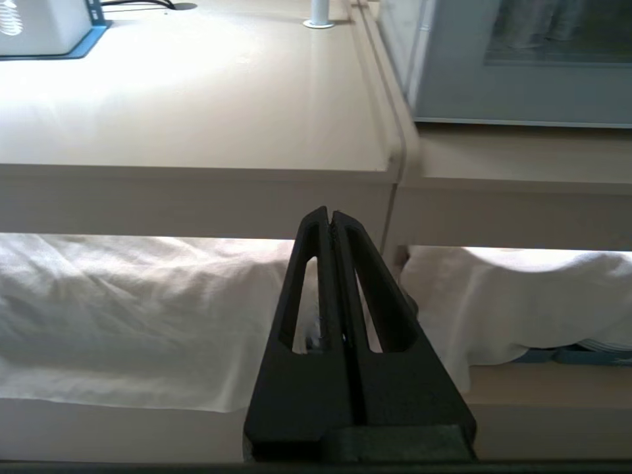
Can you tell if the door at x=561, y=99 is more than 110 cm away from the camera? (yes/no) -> no
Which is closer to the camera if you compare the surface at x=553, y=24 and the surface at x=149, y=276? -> surface at x=553, y=24
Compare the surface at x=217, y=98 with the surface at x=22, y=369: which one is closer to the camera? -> surface at x=217, y=98
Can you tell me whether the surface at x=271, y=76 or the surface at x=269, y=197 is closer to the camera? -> surface at x=269, y=197
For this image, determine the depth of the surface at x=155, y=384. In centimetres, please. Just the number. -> 76.8
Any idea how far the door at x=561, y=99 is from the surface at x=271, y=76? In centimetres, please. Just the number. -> 36.1
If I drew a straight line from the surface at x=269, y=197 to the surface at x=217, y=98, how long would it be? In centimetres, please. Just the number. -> 18.1
